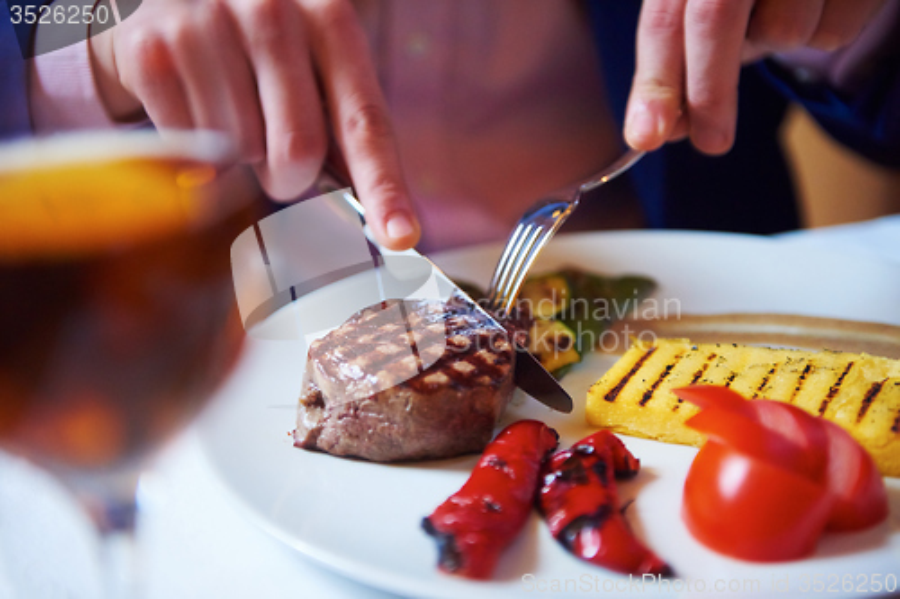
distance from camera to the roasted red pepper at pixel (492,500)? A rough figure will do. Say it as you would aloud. two hundred seventy-seven millimetres
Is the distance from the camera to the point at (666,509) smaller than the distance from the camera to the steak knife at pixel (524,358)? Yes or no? yes
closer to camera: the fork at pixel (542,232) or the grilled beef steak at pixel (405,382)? the grilled beef steak
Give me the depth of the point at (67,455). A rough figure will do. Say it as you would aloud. one hundred fifty-nine millimetres
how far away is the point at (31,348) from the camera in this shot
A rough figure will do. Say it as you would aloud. one hundred fifty-two millimetres
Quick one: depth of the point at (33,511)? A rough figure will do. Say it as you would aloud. one hundred sixty-three millimetres
